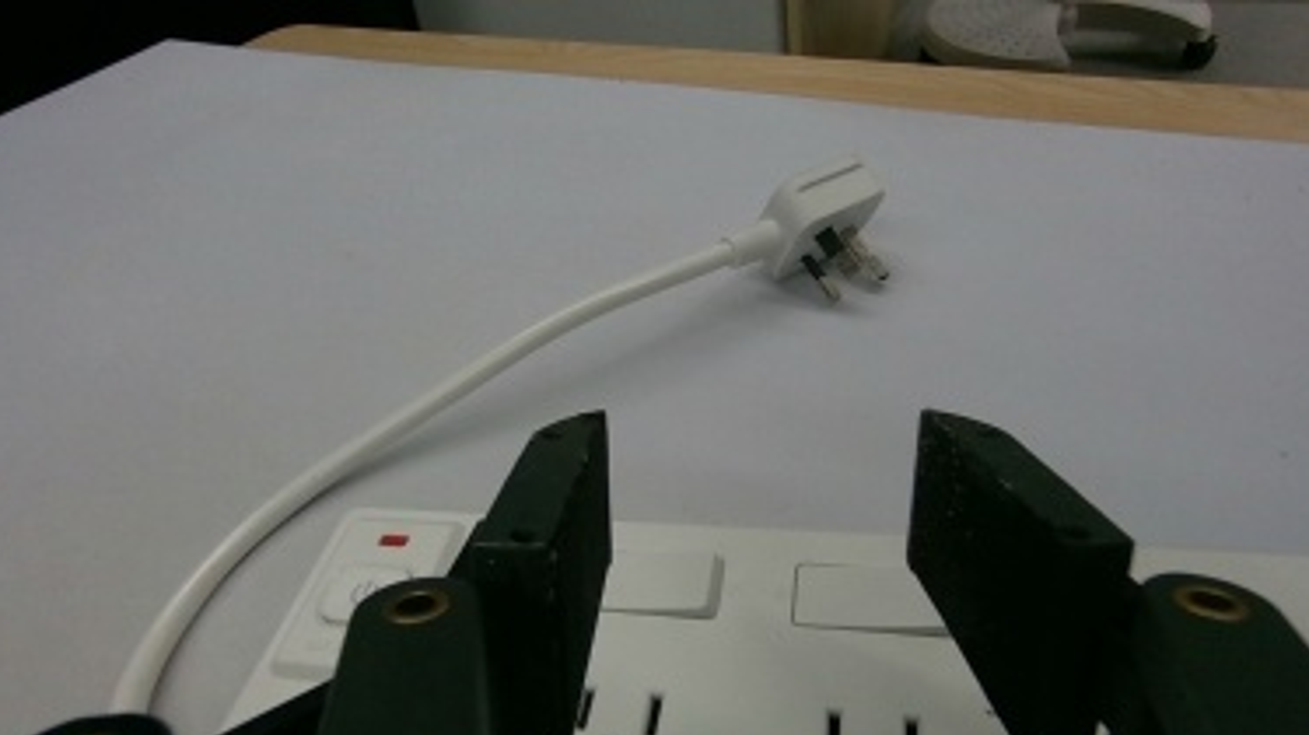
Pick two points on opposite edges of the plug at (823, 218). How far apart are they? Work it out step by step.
Physical span ≈ 3.9 cm
Edge pixels: (821, 170), (827, 296)
Span in the image = √((827 - 821)² + (296 - 170)²) = 126 px
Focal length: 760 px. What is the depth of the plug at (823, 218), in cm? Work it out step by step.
Depth = focal length × physical span / span in the image = 760 × 3.9 / 126 = 23.5 cm
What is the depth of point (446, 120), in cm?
39.2
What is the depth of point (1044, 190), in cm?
27.9
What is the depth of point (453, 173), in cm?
34.8
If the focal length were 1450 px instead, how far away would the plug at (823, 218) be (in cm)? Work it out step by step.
Depth = focal length × physical span / span in the image = 1450 × 3.9 / 126 = 44.9 cm
